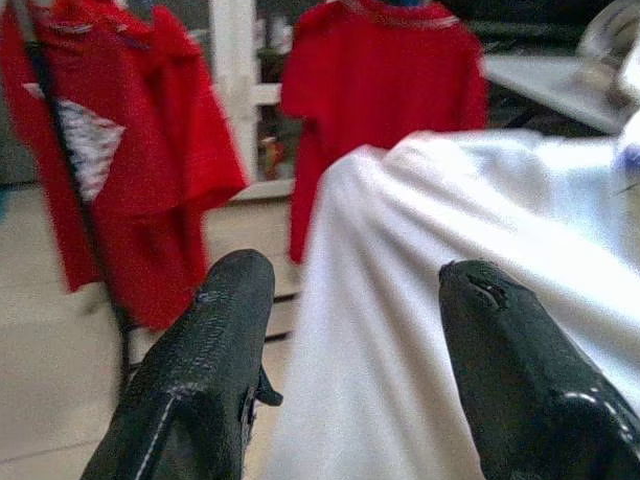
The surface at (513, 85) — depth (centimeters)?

82.5

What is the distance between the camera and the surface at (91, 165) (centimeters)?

75.6

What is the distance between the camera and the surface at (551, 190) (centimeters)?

16.6

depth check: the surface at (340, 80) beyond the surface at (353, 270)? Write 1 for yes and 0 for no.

1

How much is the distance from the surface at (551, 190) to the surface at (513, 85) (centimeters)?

77.5

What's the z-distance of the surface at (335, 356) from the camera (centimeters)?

23.6

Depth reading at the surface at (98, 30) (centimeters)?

62.6

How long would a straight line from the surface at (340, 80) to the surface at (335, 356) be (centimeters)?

77.3

